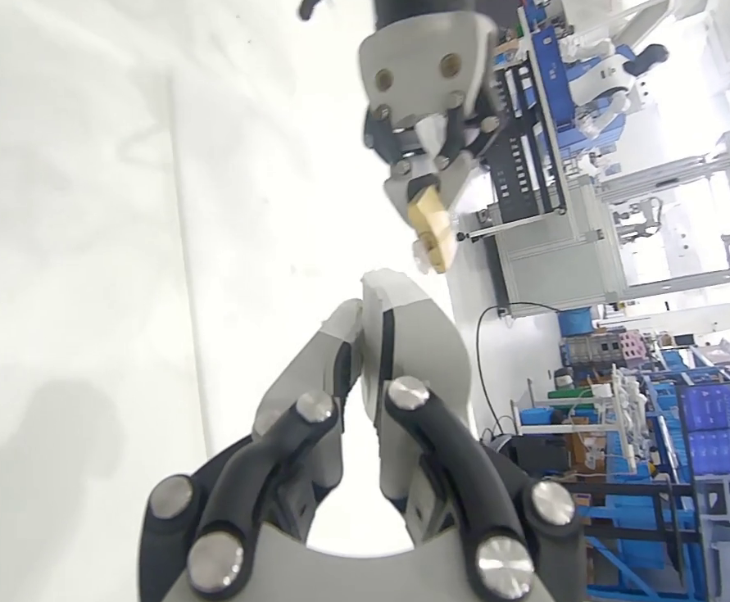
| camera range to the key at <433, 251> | 0.231 meters. |
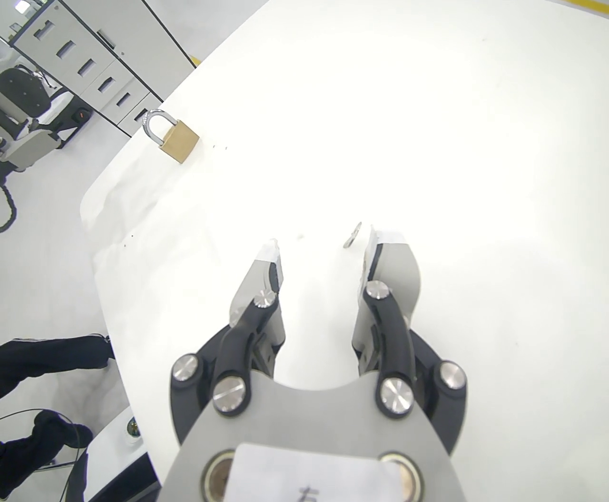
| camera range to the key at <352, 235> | 0.178 meters. |
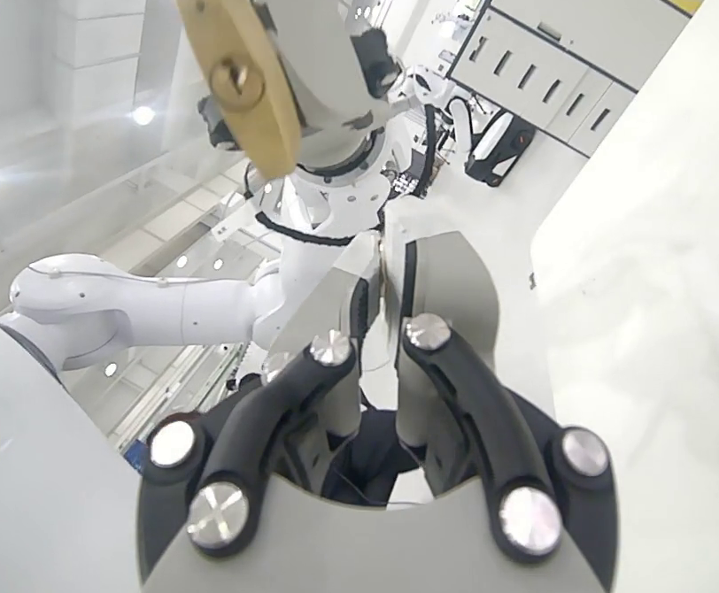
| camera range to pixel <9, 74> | 2.752 meters. |
